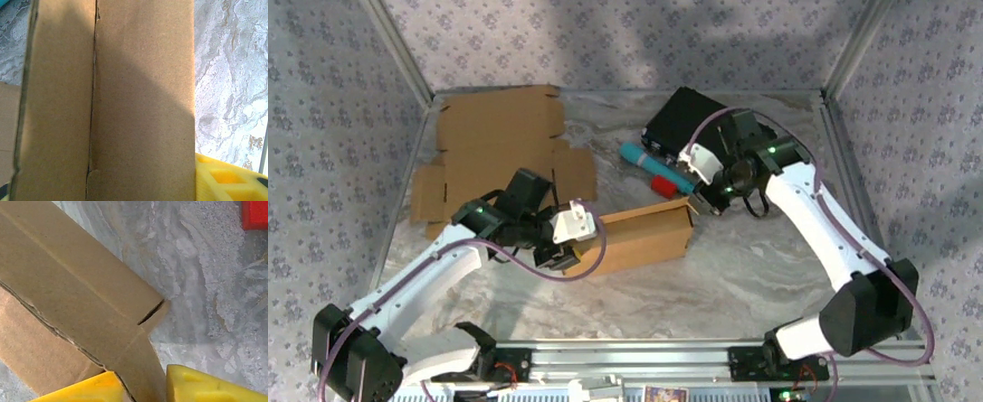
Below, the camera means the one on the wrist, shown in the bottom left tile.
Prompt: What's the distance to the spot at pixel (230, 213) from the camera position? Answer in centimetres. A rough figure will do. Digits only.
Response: 26

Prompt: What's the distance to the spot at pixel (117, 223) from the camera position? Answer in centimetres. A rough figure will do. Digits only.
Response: 28

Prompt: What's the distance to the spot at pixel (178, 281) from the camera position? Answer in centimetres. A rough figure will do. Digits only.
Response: 27

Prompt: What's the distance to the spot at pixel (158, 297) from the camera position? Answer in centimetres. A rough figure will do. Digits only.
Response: 27

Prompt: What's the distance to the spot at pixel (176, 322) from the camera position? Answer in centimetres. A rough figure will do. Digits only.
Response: 28

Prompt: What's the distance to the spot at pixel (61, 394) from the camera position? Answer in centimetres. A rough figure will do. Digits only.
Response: 8

